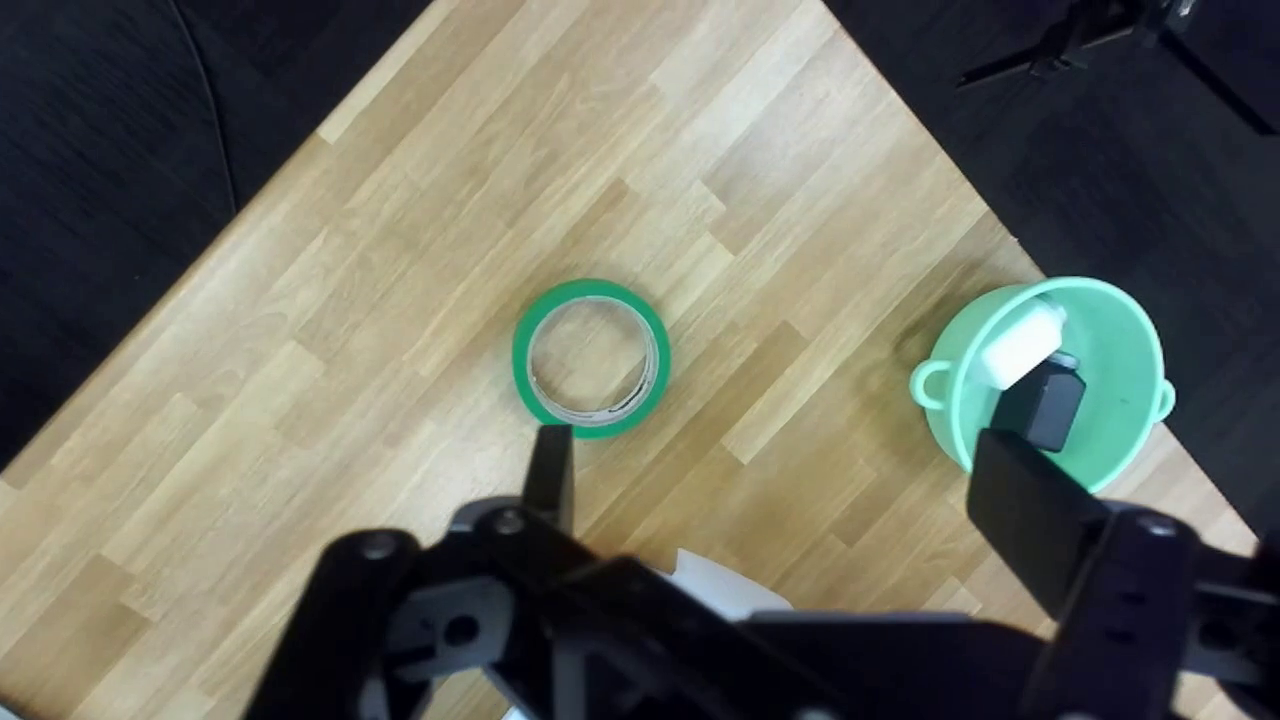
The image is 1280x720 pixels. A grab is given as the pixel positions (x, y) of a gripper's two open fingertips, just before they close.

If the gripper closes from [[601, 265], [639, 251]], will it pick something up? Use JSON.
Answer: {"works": false, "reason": "finger_hits_object"}

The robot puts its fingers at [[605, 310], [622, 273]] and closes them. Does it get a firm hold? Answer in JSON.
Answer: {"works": true}

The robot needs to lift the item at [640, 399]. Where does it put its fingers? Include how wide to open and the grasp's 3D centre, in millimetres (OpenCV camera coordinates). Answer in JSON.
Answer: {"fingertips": [[624, 331], [666, 305]], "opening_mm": 32, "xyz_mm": [4, -29, 474]}

